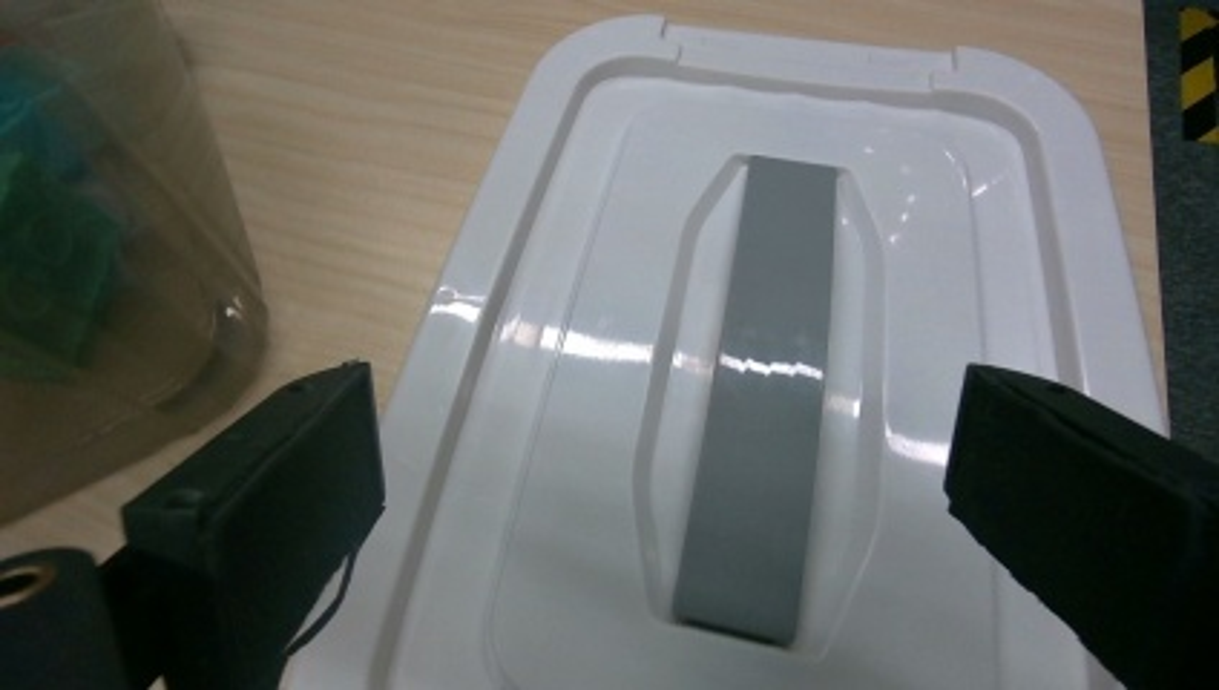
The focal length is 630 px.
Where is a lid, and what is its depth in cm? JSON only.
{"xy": [921, 217], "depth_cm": 17.3}
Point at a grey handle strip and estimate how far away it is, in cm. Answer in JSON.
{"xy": [763, 418], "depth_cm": 14.2}
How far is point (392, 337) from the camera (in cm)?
17.0
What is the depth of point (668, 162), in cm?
18.7
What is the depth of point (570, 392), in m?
0.152
